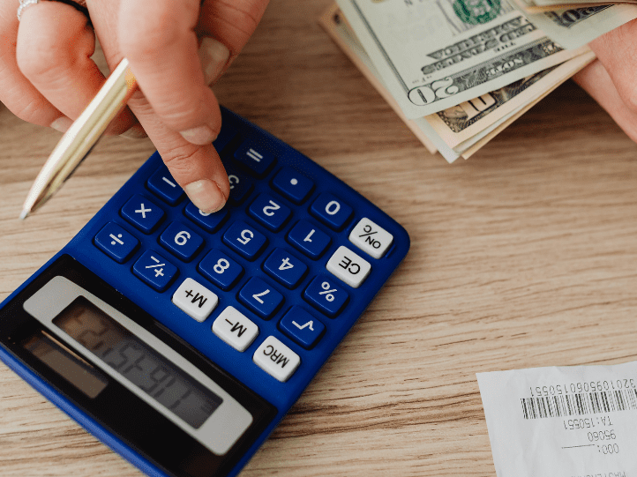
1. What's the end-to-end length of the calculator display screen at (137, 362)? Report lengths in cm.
5.6
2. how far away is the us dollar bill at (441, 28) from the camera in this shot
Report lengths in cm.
31.0
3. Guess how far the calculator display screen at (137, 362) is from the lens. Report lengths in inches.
9.7
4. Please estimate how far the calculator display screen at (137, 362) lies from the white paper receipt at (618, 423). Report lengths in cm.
15.3
